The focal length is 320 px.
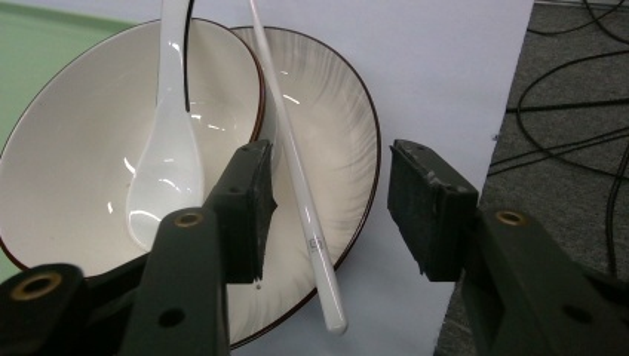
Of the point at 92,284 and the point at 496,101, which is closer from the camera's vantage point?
the point at 92,284

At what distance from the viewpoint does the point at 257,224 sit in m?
0.08

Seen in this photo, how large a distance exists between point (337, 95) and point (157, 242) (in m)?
0.13

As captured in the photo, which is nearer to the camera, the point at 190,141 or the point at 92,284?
the point at 92,284

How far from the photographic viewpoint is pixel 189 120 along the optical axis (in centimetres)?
14.9

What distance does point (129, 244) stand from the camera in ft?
0.50

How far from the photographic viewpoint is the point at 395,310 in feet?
0.47

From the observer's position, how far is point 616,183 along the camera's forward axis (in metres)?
0.78

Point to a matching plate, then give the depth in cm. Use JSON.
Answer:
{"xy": [334, 125], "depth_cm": 17.6}

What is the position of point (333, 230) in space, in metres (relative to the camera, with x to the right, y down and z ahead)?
(0.009, 0.024, 0.147)

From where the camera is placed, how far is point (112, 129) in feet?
0.53

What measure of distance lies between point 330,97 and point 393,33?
0.07m

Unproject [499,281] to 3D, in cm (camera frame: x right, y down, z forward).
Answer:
(3.6, 2.0, 6.1)

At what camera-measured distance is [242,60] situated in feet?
0.46

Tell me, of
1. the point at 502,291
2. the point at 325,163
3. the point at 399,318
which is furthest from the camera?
the point at 325,163

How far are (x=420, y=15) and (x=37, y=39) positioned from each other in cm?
34.3

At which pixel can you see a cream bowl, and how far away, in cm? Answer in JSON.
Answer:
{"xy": [76, 169], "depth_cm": 15.1}

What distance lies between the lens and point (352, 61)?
20.6 cm

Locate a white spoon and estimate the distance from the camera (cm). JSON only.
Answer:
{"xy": [163, 165], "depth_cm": 15.6}

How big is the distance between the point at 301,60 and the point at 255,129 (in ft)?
0.33
